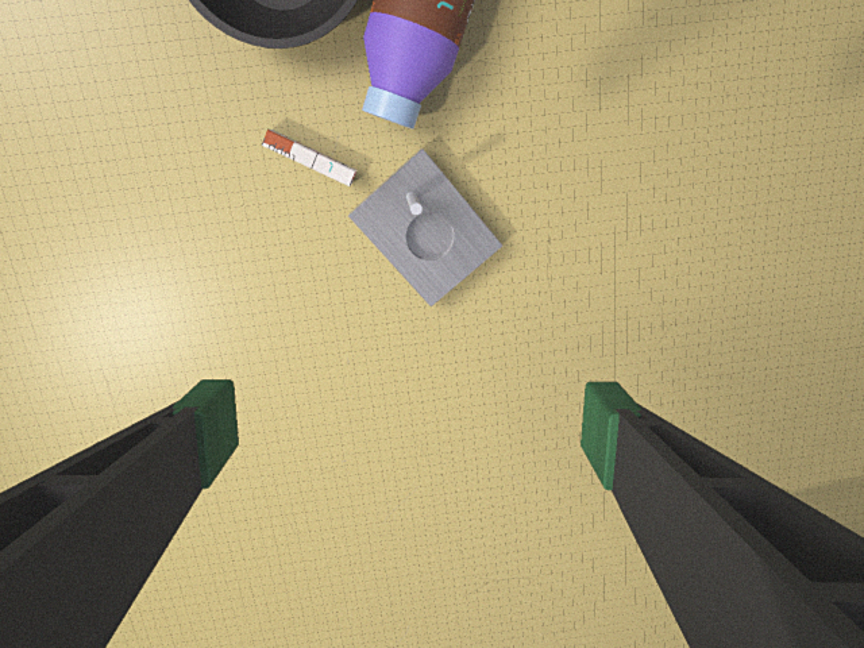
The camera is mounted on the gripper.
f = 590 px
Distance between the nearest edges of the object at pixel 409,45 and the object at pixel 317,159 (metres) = 0.032
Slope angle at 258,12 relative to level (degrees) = 44
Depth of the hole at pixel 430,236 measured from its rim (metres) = 0.008
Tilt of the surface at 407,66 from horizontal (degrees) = 28
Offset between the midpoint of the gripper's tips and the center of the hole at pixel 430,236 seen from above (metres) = 0.025
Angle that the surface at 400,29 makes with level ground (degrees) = 17
